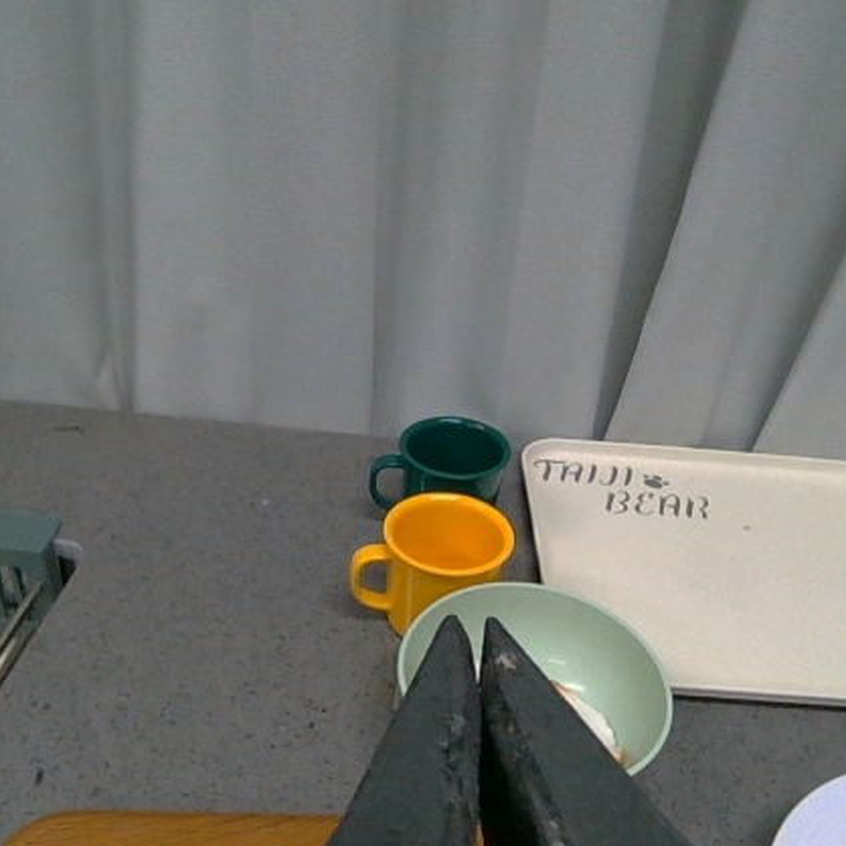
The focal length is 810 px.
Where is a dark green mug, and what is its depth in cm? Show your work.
Location: (452, 454)
Endpoints: (373, 465), (509, 457)
Span in pixels = sqrt((509 - 373)^2 + (465 - 457)^2) = 136 px
Real span: about 9.3 cm
Distance from the camera = focal length * real span / span in pixels = 810 * 9.3 / 136 = 55.4 cm
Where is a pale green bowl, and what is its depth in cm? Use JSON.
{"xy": [585, 648], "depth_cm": 43.7}
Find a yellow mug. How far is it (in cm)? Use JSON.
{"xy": [448, 545], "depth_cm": 49.8}
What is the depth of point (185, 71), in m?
0.546
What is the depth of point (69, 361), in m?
0.687
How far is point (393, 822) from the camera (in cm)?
6.6
